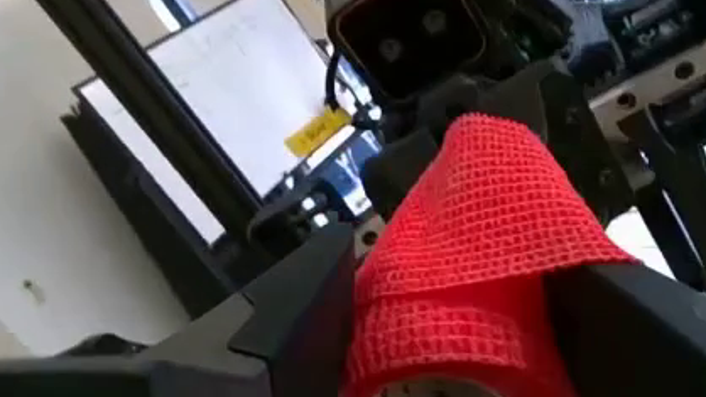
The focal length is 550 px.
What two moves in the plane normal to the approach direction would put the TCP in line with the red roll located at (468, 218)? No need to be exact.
0 cm right, 1 cm up
